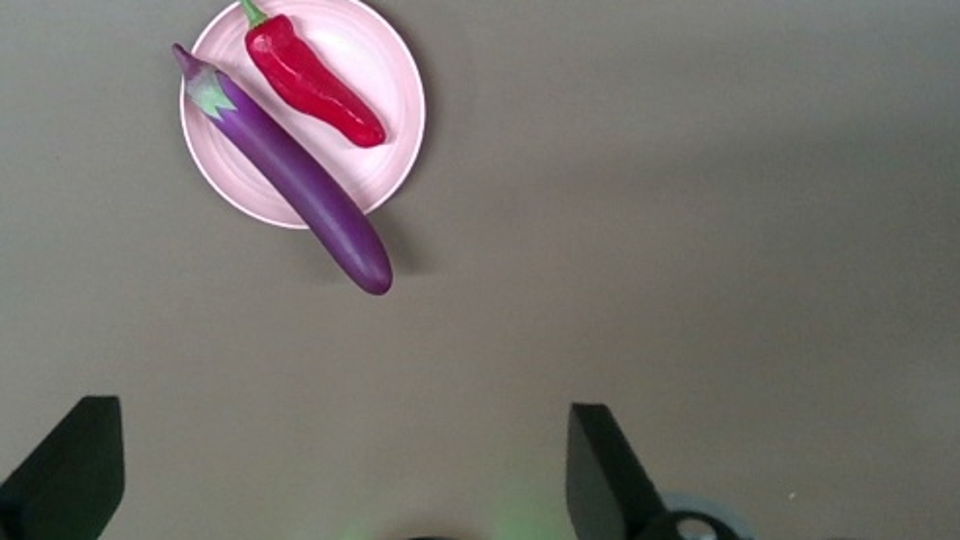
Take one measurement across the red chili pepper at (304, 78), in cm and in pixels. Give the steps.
Physical span ~ 14.2 cm
Edges: (243, 7), (363, 146)
Span in pixels = sqrt((363 - 243)**2 + (146 - 7)**2) = 184 px
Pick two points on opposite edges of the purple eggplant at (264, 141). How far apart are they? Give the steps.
Physical span ~ 24.5 cm
Edges: (180, 46), (389, 281)
Span in pixels = sqrt((389 - 180)**2 + (281 - 46)**2) = 314 px
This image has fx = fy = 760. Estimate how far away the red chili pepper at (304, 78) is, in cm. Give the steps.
Distance = focal length * physical span / span in pixels = 760 * 14.2 / 184 = 58.7 cm
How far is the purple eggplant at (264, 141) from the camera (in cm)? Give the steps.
Distance = focal length * physical span / span in pixels = 760 * 24.5 / 314 = 59.3 cm
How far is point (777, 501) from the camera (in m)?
0.692
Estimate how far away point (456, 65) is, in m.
0.617
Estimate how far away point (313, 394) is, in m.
0.696
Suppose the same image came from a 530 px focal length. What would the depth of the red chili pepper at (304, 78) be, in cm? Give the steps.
Distance = focal length * physical span / span in pixels = 530 * 14.2 / 184 = 40.9 cm
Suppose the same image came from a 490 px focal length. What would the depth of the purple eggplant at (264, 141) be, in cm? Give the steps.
Distance = focal length * physical span / span in pixels = 490 * 24.5 / 314 = 38.2 cm
